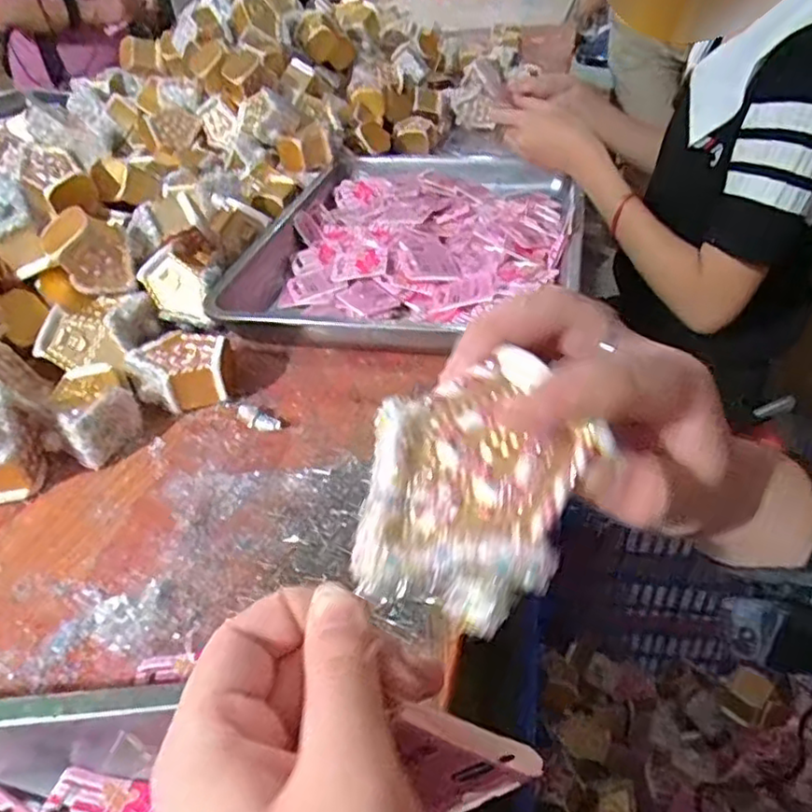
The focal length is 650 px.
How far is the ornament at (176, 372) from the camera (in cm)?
56.3
